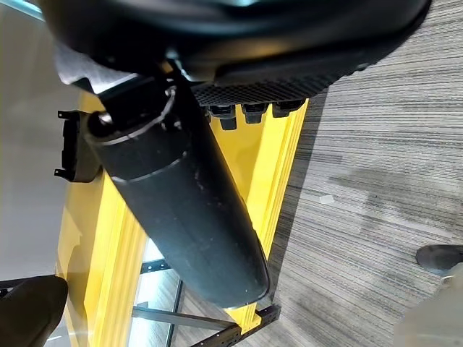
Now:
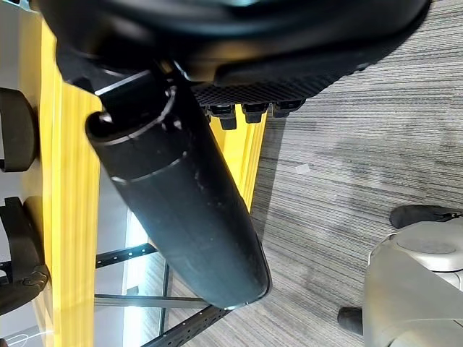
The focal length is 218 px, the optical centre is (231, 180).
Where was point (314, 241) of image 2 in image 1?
[335, 273]
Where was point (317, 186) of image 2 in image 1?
[341, 218]
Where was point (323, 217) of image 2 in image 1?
[346, 249]
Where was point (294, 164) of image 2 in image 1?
[319, 194]
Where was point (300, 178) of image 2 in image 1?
[324, 208]
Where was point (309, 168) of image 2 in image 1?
[333, 199]
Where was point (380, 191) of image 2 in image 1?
[405, 228]
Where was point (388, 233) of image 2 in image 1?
[413, 272]
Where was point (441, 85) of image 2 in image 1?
out of view
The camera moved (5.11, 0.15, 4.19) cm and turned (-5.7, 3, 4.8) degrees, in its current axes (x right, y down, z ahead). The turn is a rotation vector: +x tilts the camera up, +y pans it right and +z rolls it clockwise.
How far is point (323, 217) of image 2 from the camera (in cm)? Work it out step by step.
Match in image 1: (346, 249)
Lens distortion: small
With the camera's turn undone = (346, 249) rotated by (5.7, -3, -4.8) degrees = (333, 216)
Shift in x = 333 - 323 = 10 px
Pixels from centre = 333 - 231 = 102 px
Depth = (focal length · move right - pixels from centre · move ahead) / shift = (218 · 5.11 - 102 · 4.19) / 10 = (1113.98 - 427.38) / 10 = 686.6 / 10 = 68.7 cm
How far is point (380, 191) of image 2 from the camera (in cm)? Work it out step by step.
Match in image 1: (405, 228)
Lens distortion: small
With the camera's turn undone = (405, 228) rotated by (5.7, -3, -4.8) degrees = (387, 191)
Shift in x = 387 - 380 = 7 px, too small to triangulate
Depth ≈ 58.1 cm
